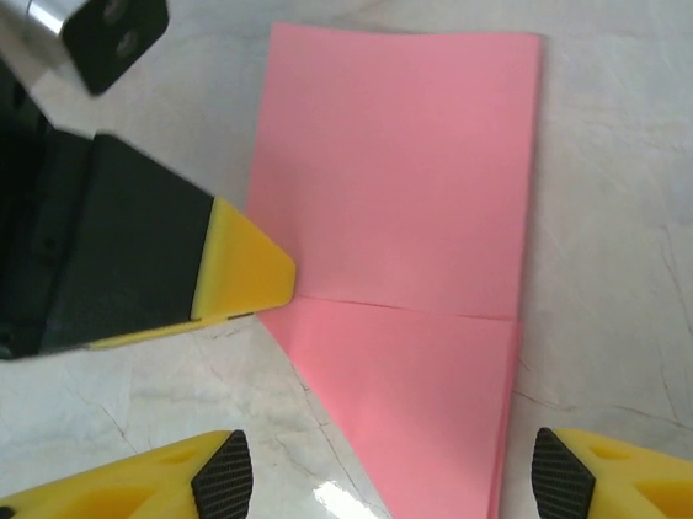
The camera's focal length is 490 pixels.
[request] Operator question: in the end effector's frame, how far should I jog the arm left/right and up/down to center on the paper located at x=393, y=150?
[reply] 0.002 m right, 0.033 m up
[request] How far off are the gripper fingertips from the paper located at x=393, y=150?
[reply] roughly 0.119 m
